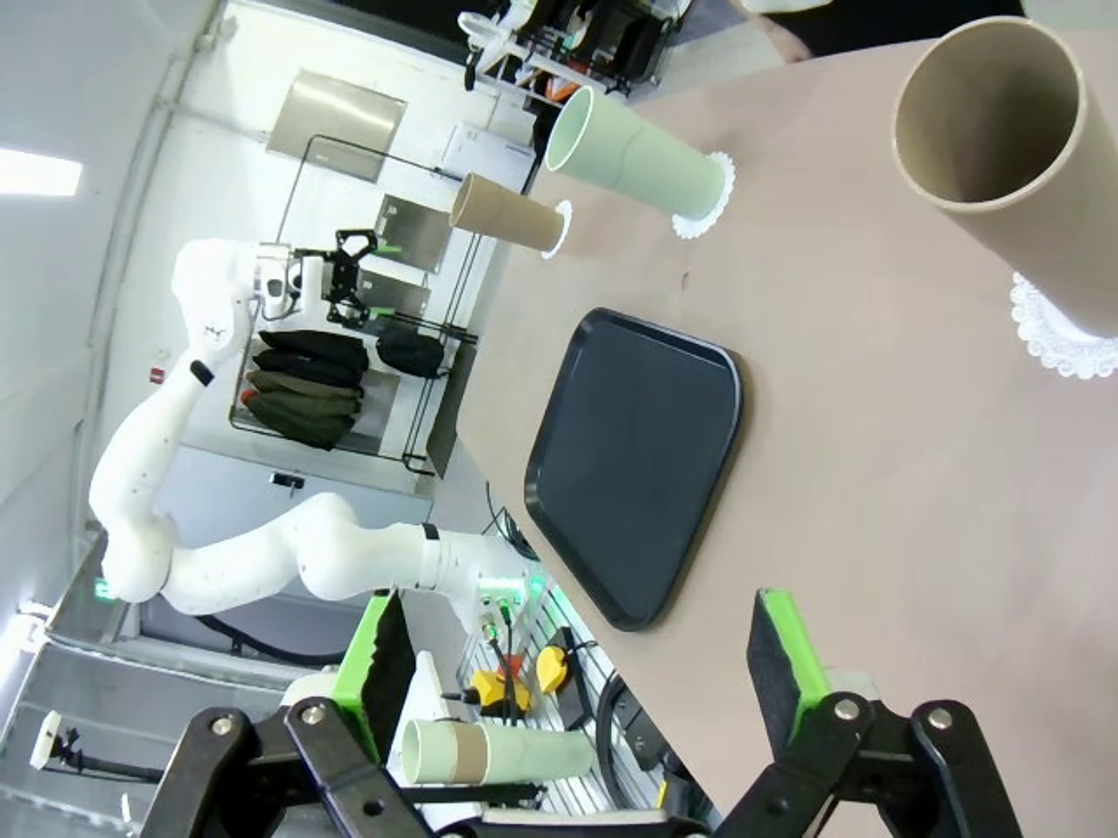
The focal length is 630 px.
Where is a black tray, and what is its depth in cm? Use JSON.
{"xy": [638, 428], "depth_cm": 61.6}
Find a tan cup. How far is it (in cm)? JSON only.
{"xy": [486, 208], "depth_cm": 86.3}
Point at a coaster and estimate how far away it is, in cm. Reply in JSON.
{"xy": [689, 227], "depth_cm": 60.8}
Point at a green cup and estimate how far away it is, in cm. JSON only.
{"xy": [603, 144], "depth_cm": 50.6}
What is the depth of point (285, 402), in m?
3.896
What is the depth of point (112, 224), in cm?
312.3
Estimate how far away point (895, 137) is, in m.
0.198
